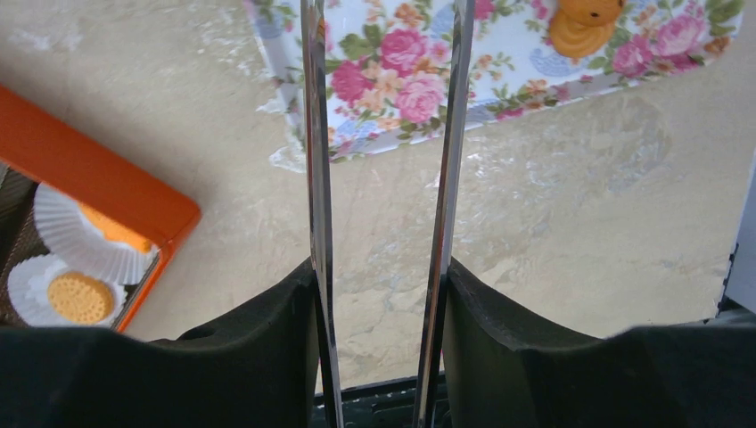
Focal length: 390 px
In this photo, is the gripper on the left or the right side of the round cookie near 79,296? Right
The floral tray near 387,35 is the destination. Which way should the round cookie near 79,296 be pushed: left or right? Right
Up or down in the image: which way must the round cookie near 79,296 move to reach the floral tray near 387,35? Up
